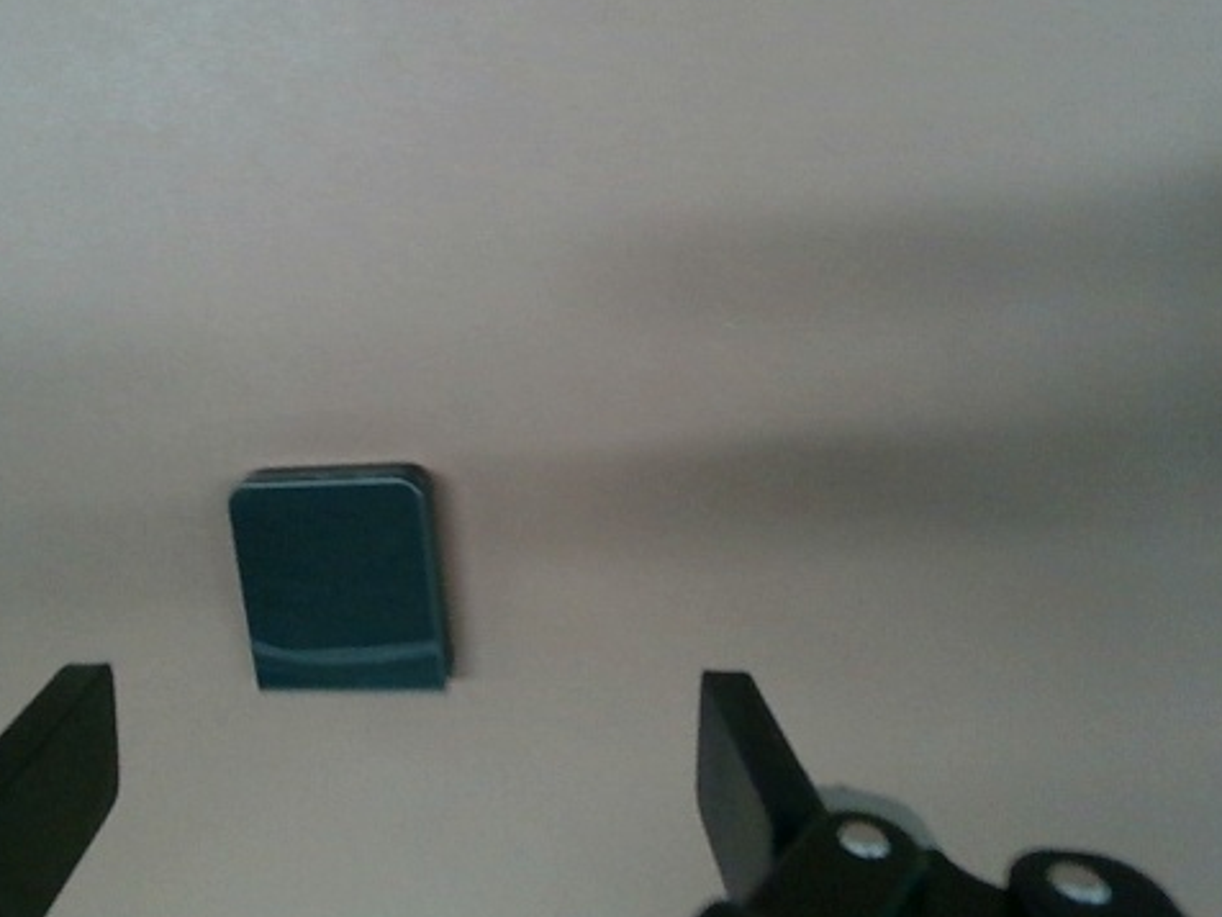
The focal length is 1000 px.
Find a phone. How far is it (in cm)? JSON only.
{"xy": [337, 581], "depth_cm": 35.6}
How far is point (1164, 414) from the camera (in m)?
0.315
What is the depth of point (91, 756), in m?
0.142
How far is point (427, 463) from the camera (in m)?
0.356
